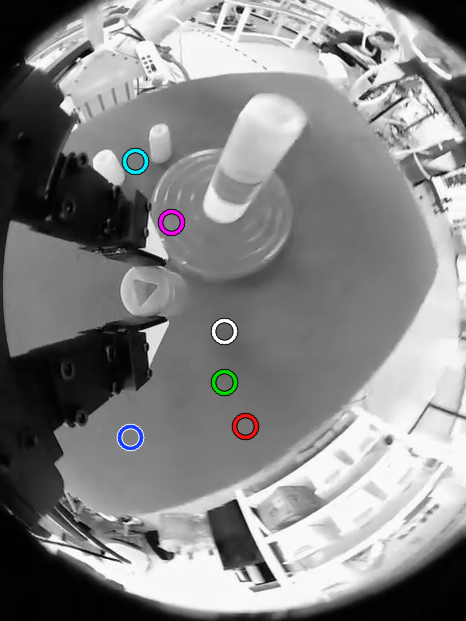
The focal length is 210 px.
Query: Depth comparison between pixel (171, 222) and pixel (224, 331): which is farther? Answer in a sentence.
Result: Pixel (224, 331) is further.
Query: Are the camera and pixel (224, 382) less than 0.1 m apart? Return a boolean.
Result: False
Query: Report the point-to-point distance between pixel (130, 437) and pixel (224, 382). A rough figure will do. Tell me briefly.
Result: approx 0.17 m
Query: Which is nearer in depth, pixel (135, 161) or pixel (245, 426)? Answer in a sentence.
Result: It looks like pixel (135, 161) is nearer.
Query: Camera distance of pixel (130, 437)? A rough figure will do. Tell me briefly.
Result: Roughly 0.22 m.
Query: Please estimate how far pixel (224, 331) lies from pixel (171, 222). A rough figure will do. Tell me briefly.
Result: 0.14 m
